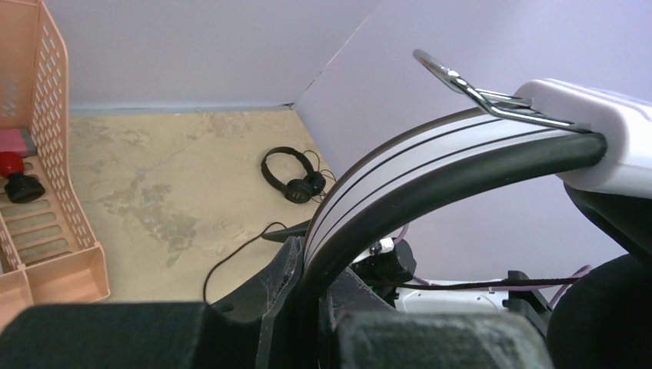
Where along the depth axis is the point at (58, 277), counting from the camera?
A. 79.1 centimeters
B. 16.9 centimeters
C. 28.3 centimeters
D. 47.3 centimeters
D. 47.3 centimeters
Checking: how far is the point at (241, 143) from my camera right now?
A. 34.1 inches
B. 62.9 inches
A. 34.1 inches
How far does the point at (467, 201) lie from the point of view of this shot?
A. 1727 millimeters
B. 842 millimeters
B. 842 millimeters
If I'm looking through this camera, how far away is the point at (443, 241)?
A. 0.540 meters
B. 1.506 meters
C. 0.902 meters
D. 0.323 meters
C. 0.902 meters
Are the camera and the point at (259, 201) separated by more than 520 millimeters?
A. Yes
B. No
A. Yes
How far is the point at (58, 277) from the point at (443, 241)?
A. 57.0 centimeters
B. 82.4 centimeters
B. 82.4 centimeters
